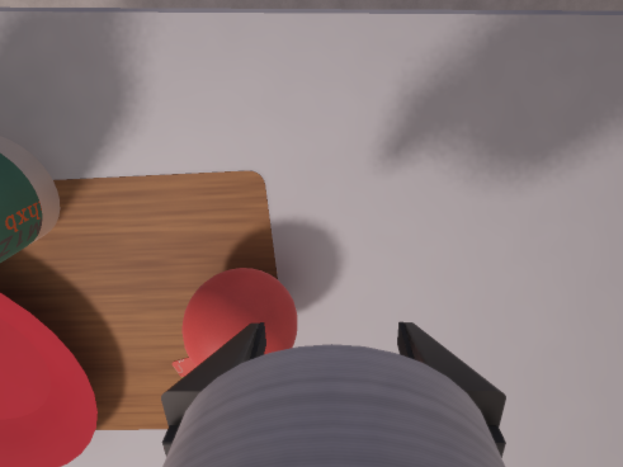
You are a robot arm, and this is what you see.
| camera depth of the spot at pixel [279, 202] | 9 inches |
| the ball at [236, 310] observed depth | 7 inches |
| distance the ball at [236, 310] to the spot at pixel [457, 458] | 6 inches |
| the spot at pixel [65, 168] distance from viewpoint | 9 inches |
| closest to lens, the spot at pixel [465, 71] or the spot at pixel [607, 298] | the spot at pixel [465, 71] |
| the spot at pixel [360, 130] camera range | 8 inches |
